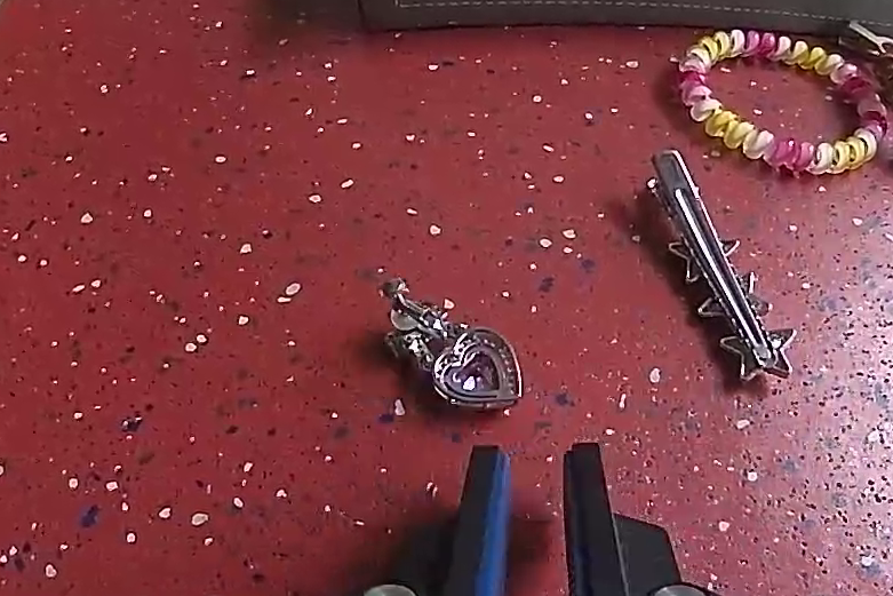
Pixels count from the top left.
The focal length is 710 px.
Operator: If this image were shown on a transparent display and viewed from its back, is the silver star hair clip to the right or left of the silver heart pendant?
A. left B. right
Robot: A.
Operator: From the camera's viewpoint, on which side of the silver star hair clip is the silver heart pendant not located: left or right?
A. right B. left
Robot: A.
